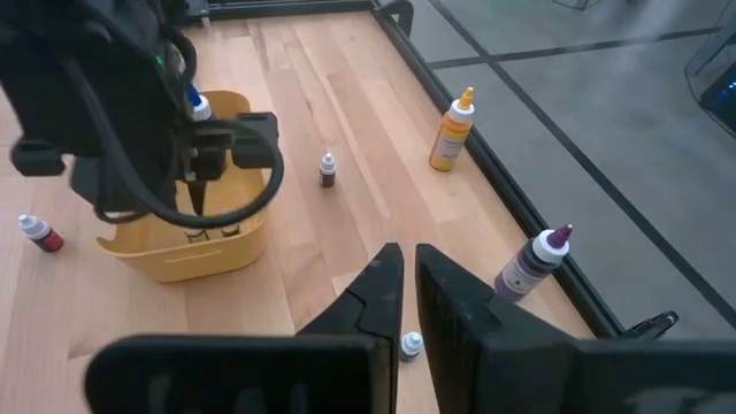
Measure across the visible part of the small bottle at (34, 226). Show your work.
True span: about 4.7 cm
Opposite edges: (21, 213), (58, 250)
Span in pixels = sqrt((58 - 21)^2 + (250 - 213)^2) = 52 px
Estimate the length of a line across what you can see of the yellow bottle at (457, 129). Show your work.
True span: about 3.3 cm
Opposite edges: (442, 124), (468, 133)
Span in pixels = sqrt((468 - 442)^2 + (133 - 124)^2) = 28 px
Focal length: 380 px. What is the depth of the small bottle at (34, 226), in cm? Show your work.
Distance from the camera = focal length * true span / span in pixels = 380 * 4.7 / 52 = 34.3 cm
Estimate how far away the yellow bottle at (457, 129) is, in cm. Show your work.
Distance from the camera = focal length * true span / span in pixels = 380 * 3.3 / 28 = 44.8 cm
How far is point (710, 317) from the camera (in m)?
1.340
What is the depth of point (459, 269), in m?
0.087
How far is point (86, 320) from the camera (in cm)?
33.3
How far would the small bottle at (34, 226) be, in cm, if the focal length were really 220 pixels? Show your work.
Distance from the camera = focal length * true span / span in pixels = 220 * 4.7 / 52 = 19.9 cm
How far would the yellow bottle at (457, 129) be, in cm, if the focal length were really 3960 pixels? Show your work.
Distance from the camera = focal length * true span / span in pixels = 3960 * 3.3 / 28 = 466.7 cm
